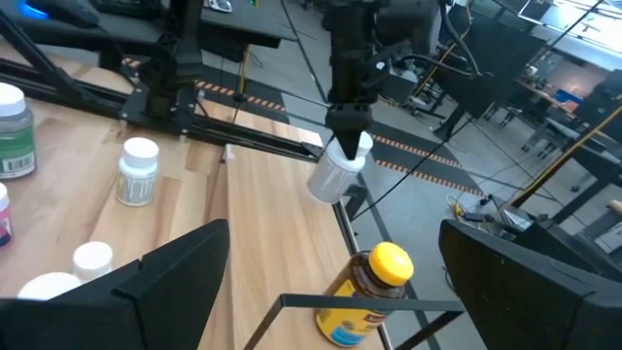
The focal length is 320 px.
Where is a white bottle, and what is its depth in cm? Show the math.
Position in the image: (332, 172)
Endpoints: (323, 154), (357, 175)
Size in pixels = √((357 − 323)² + (175 − 154)²) = 40 px
Physical size ≈ 6.4 cm
Depth = focal length × physical size / size in pixels = 320 × 6.4 / 40 = 51.2 cm
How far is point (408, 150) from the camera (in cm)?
347.8
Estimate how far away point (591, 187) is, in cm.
239.8
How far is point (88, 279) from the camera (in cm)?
31.9
